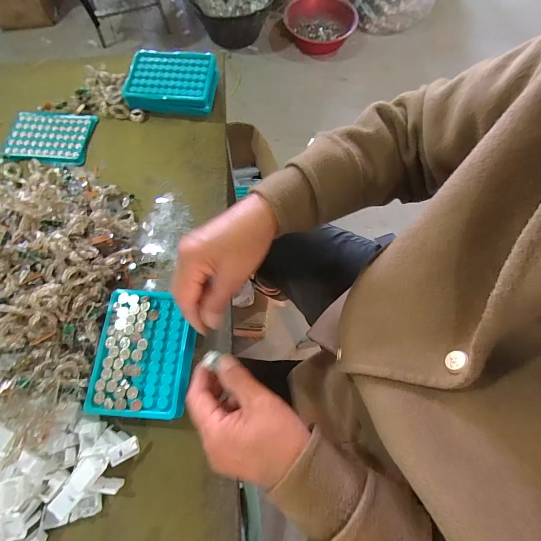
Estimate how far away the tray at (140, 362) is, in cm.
34.0
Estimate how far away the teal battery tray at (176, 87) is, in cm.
48.4
